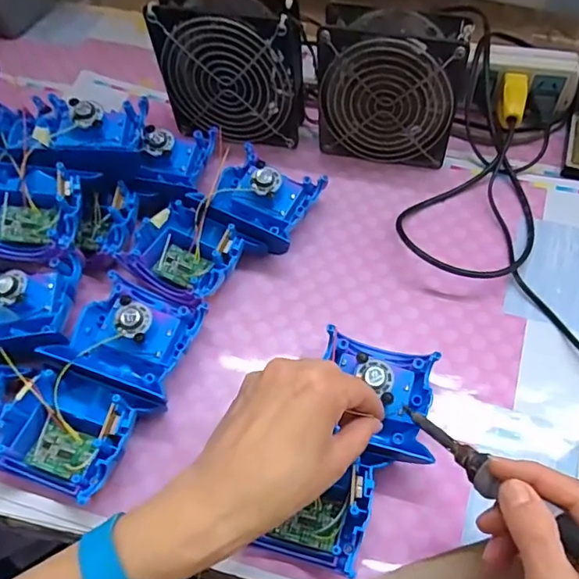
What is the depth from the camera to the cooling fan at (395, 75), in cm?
44.6
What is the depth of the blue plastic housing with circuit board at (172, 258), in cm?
41.2
